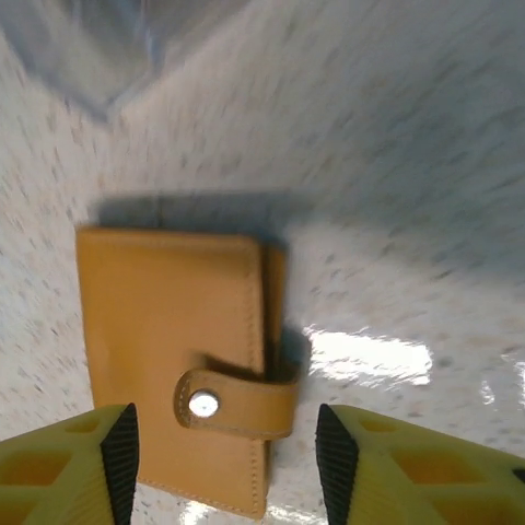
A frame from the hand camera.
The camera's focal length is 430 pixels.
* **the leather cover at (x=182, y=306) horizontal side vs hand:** left
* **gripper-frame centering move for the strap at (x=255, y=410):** right 0.9 centimeters, then down 2.9 centimeters
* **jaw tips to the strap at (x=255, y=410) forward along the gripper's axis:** 3.4 centimeters
